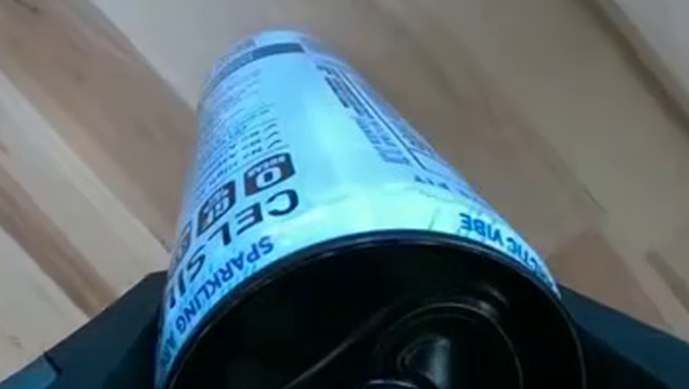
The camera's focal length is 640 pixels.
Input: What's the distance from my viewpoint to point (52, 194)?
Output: About 236 millimeters.
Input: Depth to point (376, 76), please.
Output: The camera is 226 millimeters from point (376, 76).
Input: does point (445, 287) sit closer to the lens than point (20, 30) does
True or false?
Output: true
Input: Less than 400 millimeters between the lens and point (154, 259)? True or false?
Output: true
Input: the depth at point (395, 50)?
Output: About 224 millimeters.
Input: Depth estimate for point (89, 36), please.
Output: 224 millimeters from the camera.
